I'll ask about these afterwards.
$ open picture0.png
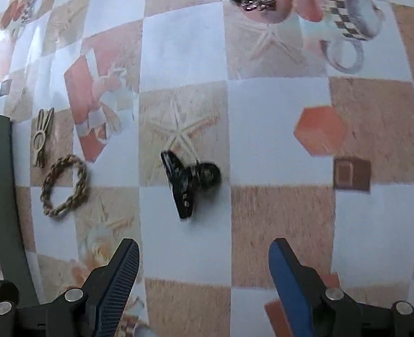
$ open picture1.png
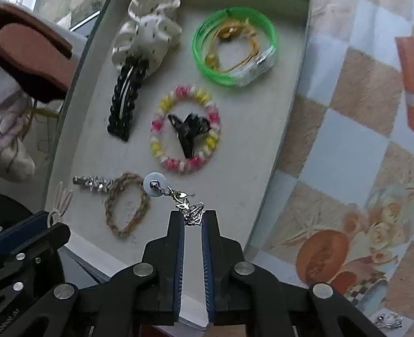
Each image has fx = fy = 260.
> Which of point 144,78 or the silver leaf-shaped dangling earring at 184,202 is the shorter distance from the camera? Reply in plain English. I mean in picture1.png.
The silver leaf-shaped dangling earring at 184,202.
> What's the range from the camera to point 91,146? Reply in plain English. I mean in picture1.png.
Depth: 256 mm.
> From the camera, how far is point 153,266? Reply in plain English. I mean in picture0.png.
The depth is 170 mm.
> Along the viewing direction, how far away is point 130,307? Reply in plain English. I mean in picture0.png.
175 mm from the camera.
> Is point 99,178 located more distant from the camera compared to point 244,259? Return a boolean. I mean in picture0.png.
True
